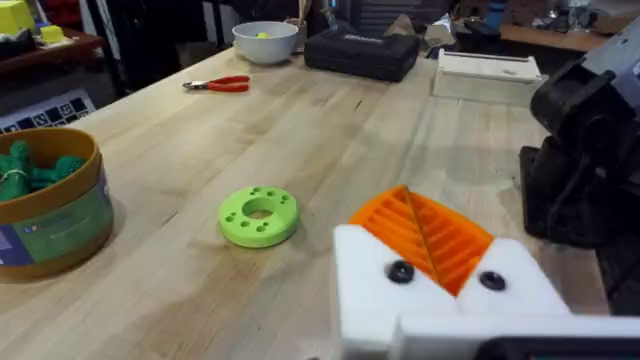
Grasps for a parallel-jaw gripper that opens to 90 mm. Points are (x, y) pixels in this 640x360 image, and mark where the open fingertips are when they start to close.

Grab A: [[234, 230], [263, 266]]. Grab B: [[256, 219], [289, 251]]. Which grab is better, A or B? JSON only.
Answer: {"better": "B", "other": "finger_hits_object"}

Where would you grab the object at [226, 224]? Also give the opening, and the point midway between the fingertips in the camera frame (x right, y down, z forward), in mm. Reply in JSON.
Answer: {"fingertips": [[215, 229], [295, 238]], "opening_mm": 90, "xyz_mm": [-68, 55, 397]}

